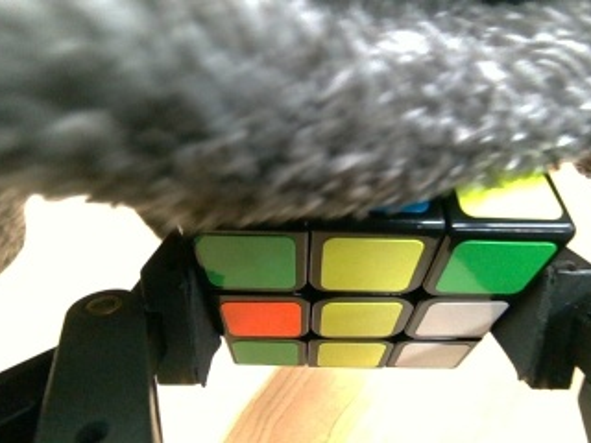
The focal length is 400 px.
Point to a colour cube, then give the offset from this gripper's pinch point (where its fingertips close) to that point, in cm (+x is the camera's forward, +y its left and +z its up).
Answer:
[372,285], offset (-3.5, -0.2, -0.5)

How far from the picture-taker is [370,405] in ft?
0.60

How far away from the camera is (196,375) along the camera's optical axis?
0.08 metres

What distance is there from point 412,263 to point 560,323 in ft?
0.10

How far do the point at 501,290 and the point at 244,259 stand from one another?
0.05 m

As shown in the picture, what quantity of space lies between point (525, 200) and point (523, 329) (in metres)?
0.03

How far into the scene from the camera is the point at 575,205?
0.26 m

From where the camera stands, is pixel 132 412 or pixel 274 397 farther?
pixel 274 397

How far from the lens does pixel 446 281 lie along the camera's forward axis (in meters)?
0.08

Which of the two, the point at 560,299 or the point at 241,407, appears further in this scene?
the point at 241,407

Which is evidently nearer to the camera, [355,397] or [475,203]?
[475,203]

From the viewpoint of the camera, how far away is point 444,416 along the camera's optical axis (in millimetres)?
179

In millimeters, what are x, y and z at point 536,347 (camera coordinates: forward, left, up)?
(76, -47, -25)

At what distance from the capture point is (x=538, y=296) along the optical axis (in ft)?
0.24

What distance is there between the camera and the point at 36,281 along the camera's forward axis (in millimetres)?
238

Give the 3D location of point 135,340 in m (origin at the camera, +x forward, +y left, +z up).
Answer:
(0.062, 0.025, -0.018)

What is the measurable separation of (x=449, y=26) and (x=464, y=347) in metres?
0.07

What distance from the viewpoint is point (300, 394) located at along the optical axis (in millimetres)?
188
